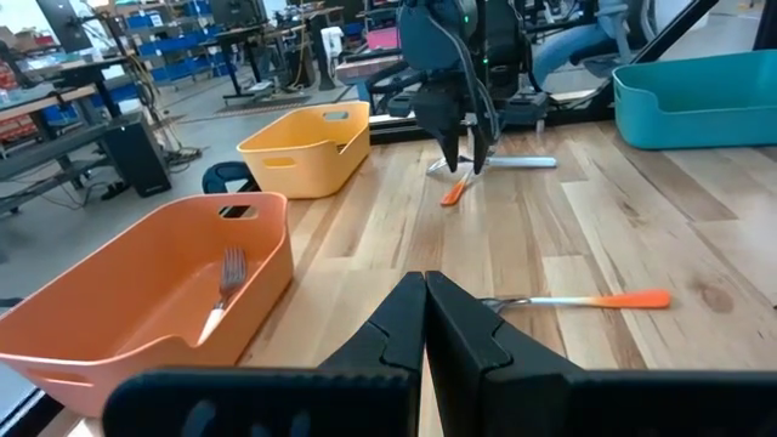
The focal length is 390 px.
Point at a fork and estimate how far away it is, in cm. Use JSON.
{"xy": [233, 266], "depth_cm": 39.4}
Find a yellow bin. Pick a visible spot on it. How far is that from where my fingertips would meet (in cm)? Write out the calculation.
Where the fingertips would meet: at (427, 290), depth ≈ 11.0 cm
Yellow bin: at (304, 155), depth ≈ 49.5 cm
Ahead = object depth − fingertip depth = 49.5 − 11.0 = 38.5 cm
Right of the fingertips ≈ -11.9 cm
Down from the fingertips ≈ -10.2 cm
Distance = √(ahead² + right² + down²) = √(38.5² + (-11.9)² + (-10.2)²) = 41.6 cm
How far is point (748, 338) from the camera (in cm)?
24.4
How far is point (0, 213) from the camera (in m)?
2.89
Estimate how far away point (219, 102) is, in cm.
535.5
